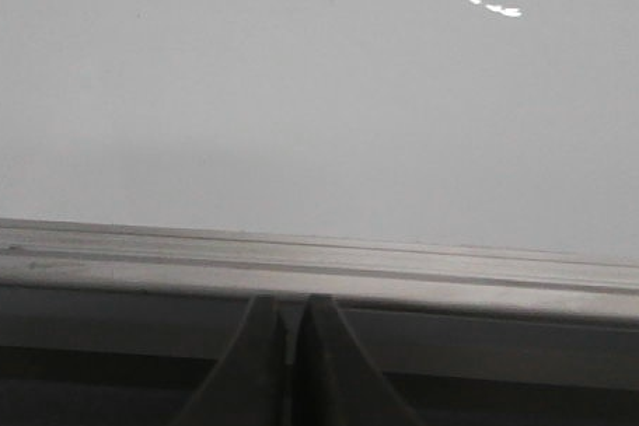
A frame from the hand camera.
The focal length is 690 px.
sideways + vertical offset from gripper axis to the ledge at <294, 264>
Right 0.1 in / down 1.4 in.
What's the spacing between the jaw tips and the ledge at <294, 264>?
About 3.8 in.
